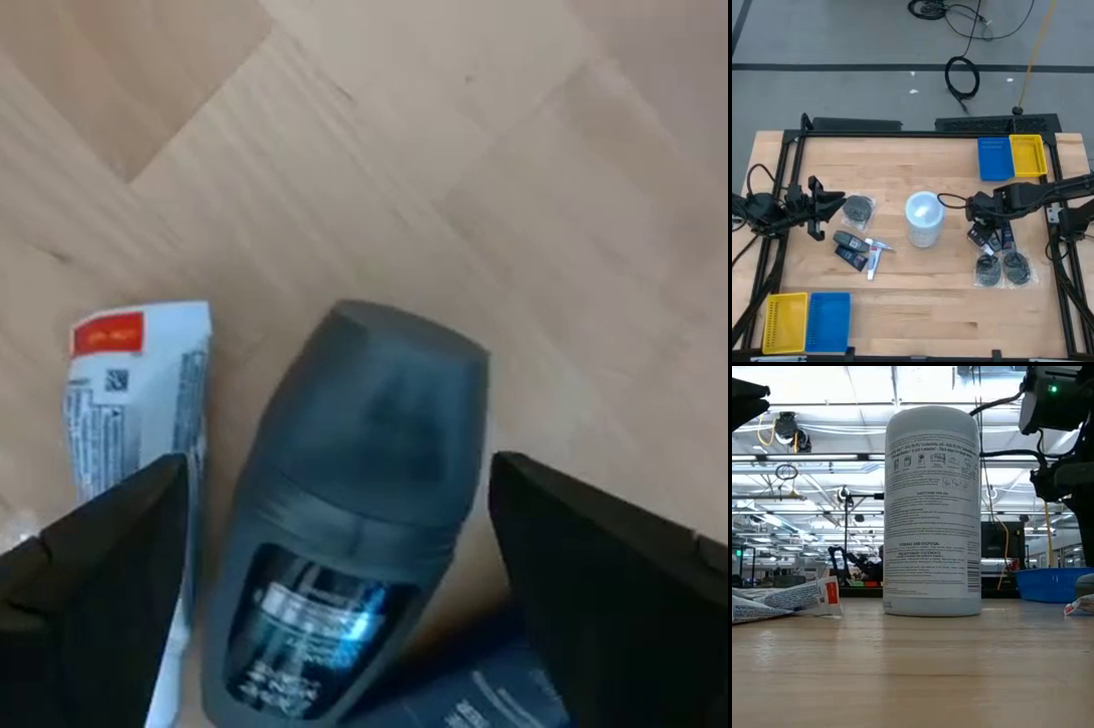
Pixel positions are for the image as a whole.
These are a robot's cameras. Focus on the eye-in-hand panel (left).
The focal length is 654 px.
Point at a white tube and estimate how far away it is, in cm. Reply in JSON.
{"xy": [120, 437], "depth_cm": 13.7}
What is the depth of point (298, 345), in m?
0.148
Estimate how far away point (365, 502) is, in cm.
11.3
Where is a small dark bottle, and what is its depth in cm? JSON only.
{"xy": [356, 514], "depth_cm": 11.4}
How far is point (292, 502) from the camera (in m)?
0.116
